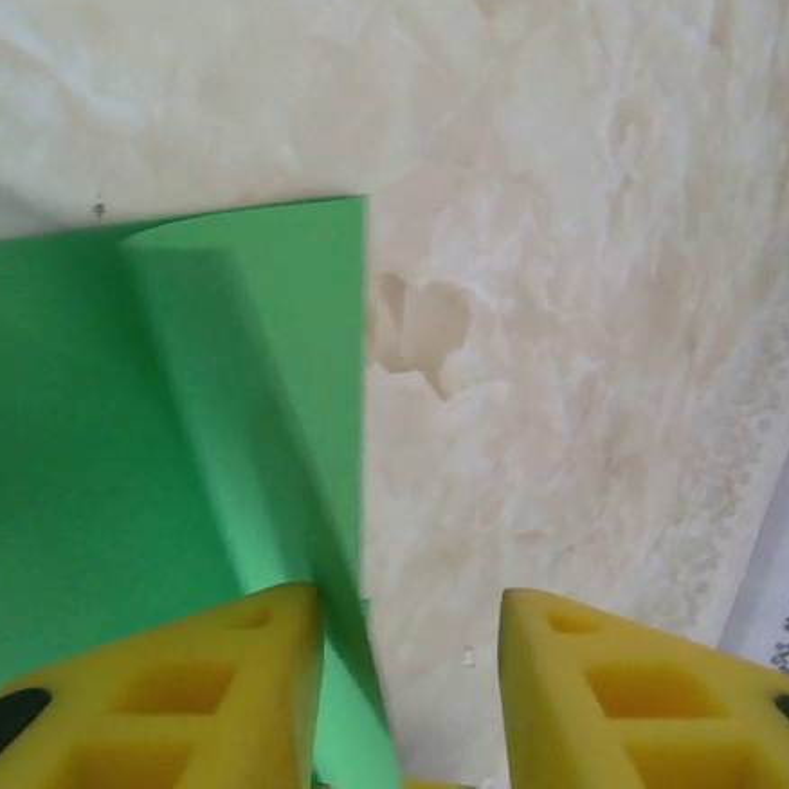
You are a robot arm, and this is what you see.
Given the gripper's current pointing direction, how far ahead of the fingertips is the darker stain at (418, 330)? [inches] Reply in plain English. I'd say 3.6 in.
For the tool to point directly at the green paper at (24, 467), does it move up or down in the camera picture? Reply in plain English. Go up to aim at the green paper at (24, 467).
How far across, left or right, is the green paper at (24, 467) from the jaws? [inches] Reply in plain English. I'd say 2.3 in left.
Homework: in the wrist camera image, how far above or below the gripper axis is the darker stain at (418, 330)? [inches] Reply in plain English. Shift 0.1 in up to line up.
